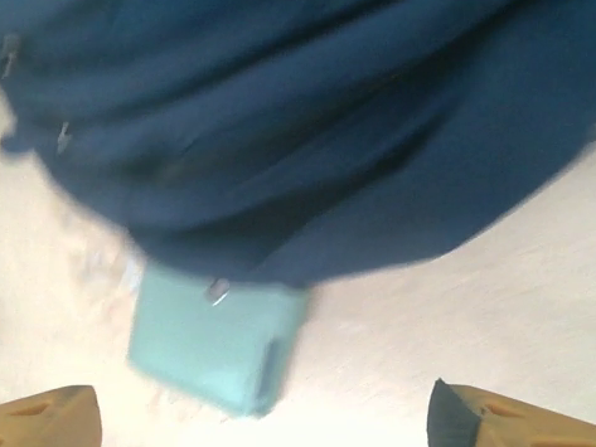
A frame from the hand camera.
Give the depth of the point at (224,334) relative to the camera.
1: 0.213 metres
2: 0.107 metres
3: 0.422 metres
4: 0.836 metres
1: 0.213 metres
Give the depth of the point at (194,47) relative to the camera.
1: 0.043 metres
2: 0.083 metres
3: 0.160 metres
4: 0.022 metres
3: 0.160 metres
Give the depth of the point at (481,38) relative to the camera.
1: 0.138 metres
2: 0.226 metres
1: 0.138 metres
